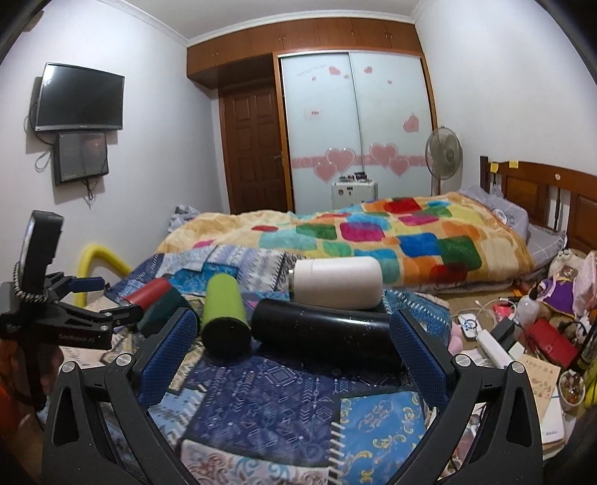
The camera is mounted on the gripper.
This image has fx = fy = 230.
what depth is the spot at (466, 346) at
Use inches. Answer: In camera coordinates, the spot at (466, 346) has a depth of 15.8 inches.
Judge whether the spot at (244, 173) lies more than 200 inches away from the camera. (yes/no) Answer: No.
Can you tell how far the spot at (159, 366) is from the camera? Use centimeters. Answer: The spot at (159, 366) sits 7.0 centimeters from the camera.
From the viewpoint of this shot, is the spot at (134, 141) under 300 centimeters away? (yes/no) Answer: Yes.
